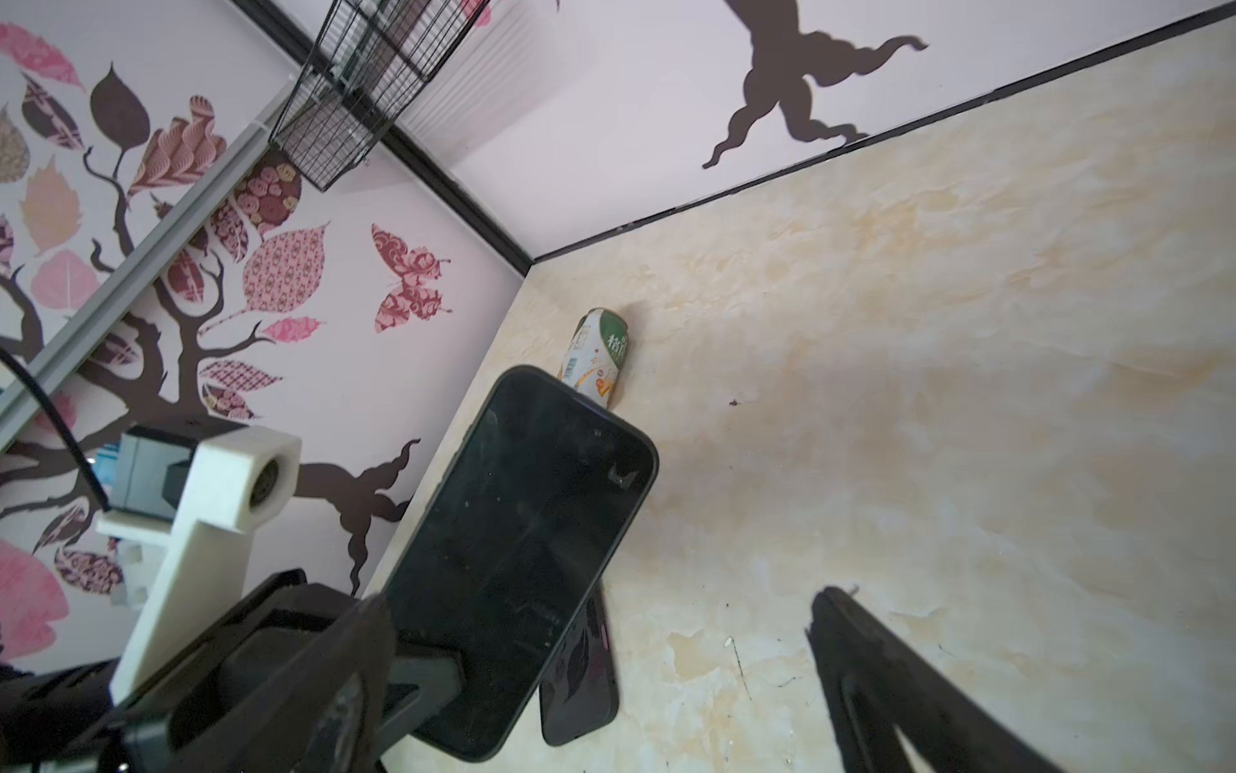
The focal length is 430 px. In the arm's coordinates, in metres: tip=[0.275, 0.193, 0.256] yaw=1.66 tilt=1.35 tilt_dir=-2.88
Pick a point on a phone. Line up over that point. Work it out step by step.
Phone: at (538, 497)
Where the gripper would land: (883, 754)
Offset right in the image ≈ -0.051 m
Offset up in the image ≈ 0.059 m
Image right, in the arm's axes = (cos(yaw), sin(yaw)) = (cos(1.66), sin(1.66)) = (-0.089, 0.996)
Image up, in the arm's axes = (-sin(yaw), cos(yaw)) = (-0.996, -0.089)
Move = offset right * image right + offset up * image up = -0.051 * (-0.089, 0.996) + 0.059 * (-0.996, -0.089) = (-0.054, -0.056) m
Goal = tip + move = (0.275, 0.193) + (-0.054, -0.056) = (0.221, 0.137) m
Length of the move = sqrt((-0.054)^2 + (-0.056)^2) = 0.078 m
Lined up before moving (within 0.02 m)? 0.078 >= 0.02, so no
